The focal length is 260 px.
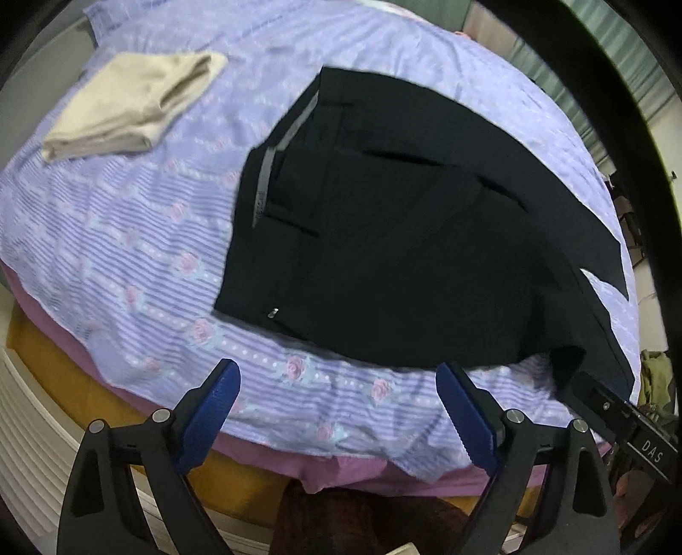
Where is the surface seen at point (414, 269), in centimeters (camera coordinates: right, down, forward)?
(6.9, -1.8, 22.8)

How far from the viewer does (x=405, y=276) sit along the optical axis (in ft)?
0.74

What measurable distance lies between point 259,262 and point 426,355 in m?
0.17

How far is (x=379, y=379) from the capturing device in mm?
223

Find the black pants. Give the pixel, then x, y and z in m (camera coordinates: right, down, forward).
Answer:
(383, 256), at (0.040, -0.028, 0.224)

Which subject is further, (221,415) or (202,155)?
(202,155)

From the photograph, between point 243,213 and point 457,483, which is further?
point 457,483

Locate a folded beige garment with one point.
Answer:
(128, 106)

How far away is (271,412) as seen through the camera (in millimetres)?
207

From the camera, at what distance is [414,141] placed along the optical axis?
0.30 metres

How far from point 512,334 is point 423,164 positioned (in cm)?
22.4

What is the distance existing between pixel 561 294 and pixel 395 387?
9.52 inches

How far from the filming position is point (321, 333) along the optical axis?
21.0cm

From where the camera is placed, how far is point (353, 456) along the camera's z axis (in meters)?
0.23

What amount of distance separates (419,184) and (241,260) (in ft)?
0.62

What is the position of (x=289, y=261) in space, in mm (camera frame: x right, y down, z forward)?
(-40, -23, 214)

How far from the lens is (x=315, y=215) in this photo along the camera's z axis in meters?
0.22

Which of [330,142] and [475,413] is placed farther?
[330,142]

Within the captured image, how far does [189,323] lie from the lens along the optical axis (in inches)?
7.87
